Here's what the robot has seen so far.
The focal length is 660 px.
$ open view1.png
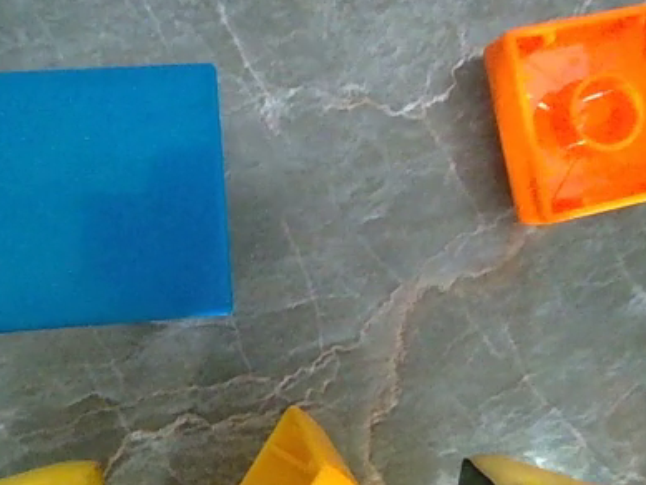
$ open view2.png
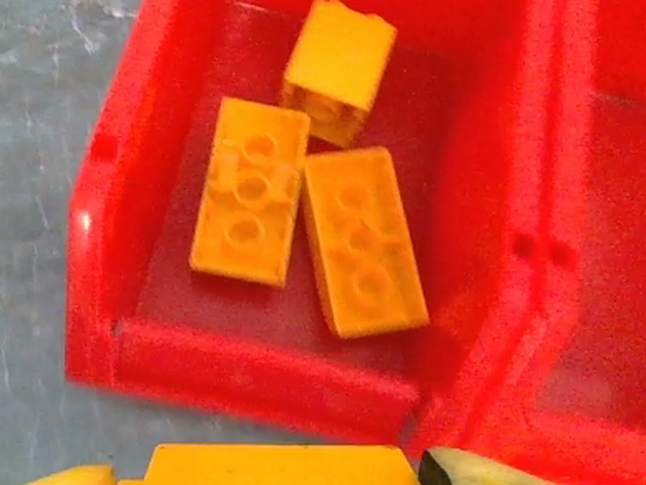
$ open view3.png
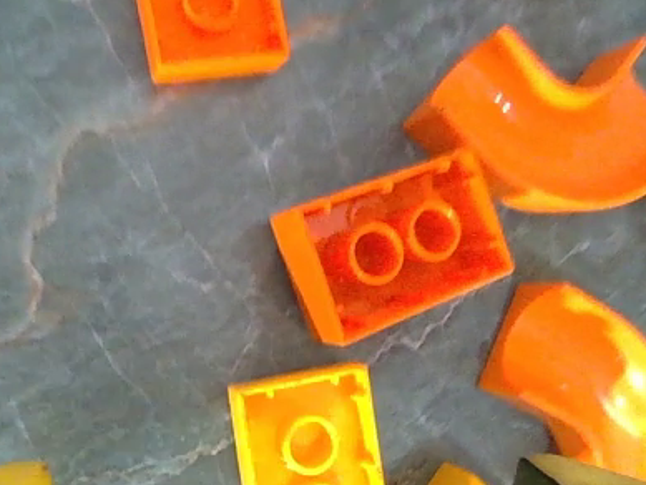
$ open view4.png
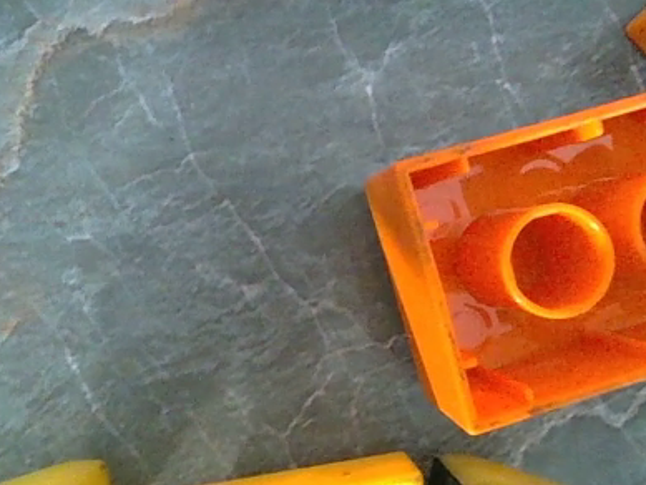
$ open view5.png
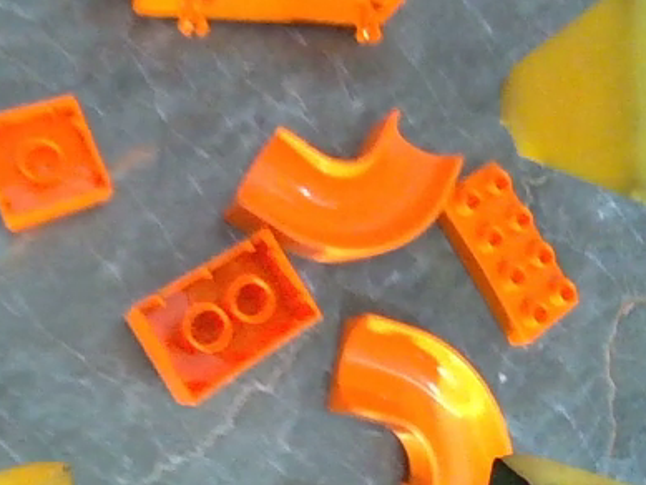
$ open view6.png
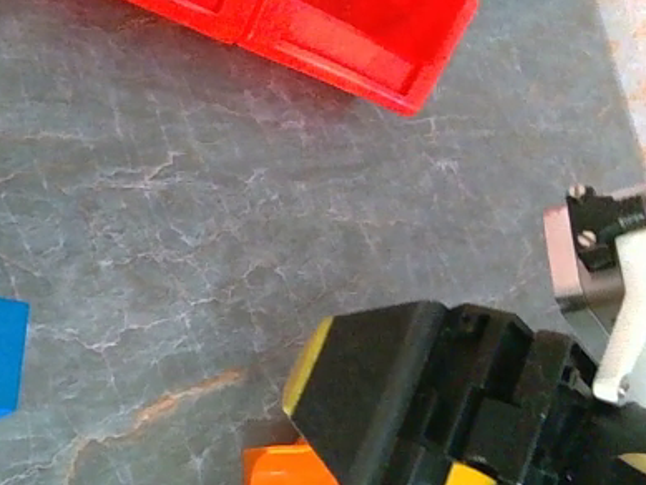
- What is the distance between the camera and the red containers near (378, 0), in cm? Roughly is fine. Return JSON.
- {"value_cm": 39}
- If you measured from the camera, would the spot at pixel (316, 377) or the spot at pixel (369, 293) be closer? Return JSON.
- {"value": "spot at pixel (316, 377)"}
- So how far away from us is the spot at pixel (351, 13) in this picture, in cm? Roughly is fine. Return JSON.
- {"value_cm": 40}
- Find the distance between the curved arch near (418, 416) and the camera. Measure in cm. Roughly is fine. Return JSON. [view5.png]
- {"value_cm": 21}
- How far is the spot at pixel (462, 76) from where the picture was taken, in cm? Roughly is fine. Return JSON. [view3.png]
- {"value_cm": 18}
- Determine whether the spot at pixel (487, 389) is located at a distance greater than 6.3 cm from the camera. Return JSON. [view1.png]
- {"value": true}
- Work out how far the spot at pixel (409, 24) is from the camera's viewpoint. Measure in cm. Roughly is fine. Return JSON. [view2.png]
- {"value_cm": 27}
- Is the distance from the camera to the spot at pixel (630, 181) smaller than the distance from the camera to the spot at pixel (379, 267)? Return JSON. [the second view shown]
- {"value": false}
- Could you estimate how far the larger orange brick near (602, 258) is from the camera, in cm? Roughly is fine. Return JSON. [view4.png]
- {"value_cm": 8}
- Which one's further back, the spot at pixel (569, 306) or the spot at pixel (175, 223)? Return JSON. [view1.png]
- {"value": "spot at pixel (569, 306)"}
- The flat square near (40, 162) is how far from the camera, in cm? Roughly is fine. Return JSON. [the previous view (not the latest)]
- {"value_cm": 19}
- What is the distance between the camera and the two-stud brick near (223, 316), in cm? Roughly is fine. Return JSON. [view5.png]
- {"value_cm": 19}
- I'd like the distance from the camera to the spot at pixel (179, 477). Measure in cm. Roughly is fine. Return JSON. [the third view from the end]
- {"value_cm": 9}
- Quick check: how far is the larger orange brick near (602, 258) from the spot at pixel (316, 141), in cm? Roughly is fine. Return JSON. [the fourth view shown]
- {"value_cm": 4}
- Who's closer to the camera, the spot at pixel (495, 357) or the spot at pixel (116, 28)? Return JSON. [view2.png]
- {"value": "spot at pixel (495, 357)"}
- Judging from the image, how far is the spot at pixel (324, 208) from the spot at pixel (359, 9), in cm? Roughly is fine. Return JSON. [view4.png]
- {"value_cm": 3}
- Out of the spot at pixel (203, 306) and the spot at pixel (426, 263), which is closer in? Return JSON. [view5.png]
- {"value": "spot at pixel (203, 306)"}
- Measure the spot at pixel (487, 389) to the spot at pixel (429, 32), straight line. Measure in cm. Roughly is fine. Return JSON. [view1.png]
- {"value_cm": 7}
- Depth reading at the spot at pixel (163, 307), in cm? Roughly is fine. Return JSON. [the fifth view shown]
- {"value_cm": 19}
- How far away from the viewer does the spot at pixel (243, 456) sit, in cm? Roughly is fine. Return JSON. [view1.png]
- {"value_cm": 11}
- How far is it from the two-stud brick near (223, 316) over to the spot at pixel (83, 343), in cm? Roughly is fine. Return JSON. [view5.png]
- {"value_cm": 4}
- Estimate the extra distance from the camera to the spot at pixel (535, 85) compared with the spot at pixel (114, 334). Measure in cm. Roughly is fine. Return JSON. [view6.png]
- {"value_cm": 34}
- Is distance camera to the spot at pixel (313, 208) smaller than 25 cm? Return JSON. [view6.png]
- {"value": false}
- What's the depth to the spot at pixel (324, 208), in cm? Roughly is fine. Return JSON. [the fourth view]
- {"value_cm": 10}
